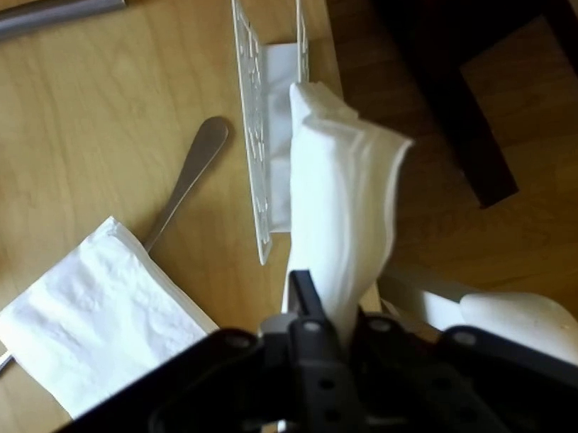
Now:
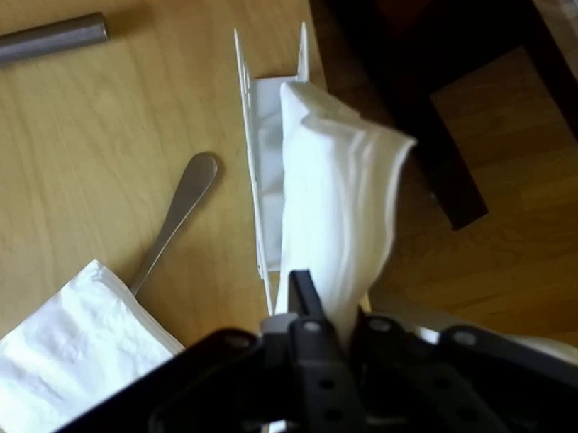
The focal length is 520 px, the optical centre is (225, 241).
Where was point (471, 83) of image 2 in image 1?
[507, 58]
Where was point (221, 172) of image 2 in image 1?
[232, 136]
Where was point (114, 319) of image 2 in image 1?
[128, 273]
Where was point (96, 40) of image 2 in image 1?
[115, 8]
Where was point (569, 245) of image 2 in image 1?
out of view
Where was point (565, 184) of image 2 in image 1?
out of view
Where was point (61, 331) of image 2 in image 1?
[79, 282]
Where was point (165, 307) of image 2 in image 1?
[177, 264]
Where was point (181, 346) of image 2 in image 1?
[190, 301]
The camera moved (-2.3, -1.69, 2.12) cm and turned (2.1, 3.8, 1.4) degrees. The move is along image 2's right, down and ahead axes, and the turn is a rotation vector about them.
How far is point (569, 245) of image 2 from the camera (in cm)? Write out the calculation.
In image 1: out of view, so can't triangulate
Depth: about 116.1 cm
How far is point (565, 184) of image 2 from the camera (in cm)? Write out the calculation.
In image 1: out of view, so can't triangulate
Depth: about 114.6 cm
